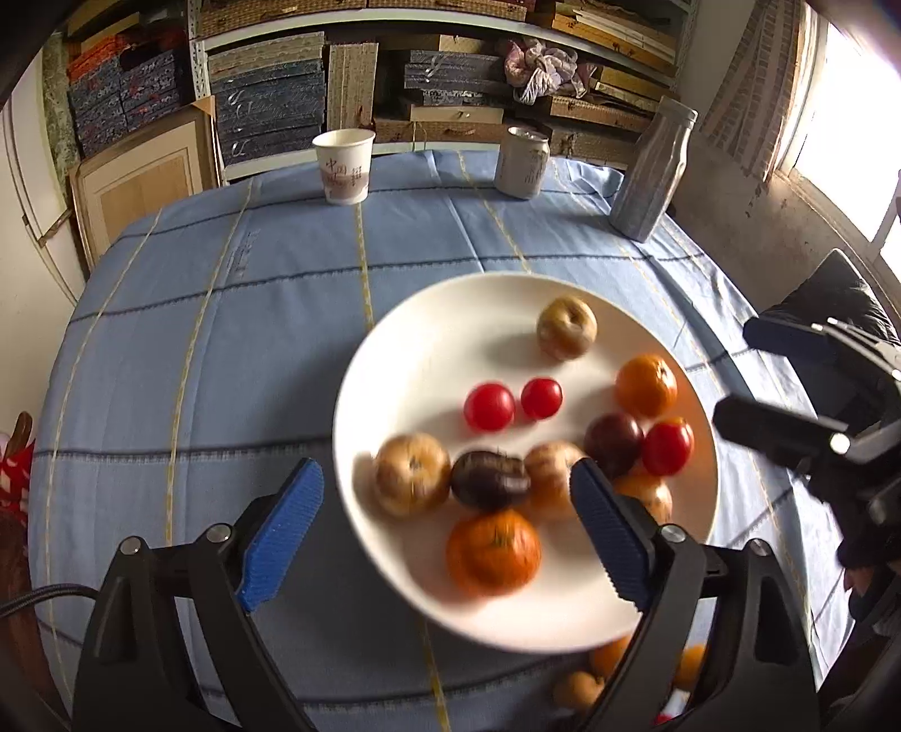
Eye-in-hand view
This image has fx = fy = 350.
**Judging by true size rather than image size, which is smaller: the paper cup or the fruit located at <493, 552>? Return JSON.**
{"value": "fruit"}

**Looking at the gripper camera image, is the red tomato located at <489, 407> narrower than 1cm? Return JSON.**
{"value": false}

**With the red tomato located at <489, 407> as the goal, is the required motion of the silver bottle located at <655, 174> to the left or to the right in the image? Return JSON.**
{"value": "left"}

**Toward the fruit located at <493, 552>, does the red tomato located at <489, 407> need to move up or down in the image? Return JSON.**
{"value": "down"}

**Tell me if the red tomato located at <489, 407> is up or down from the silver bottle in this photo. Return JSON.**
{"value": "down"}

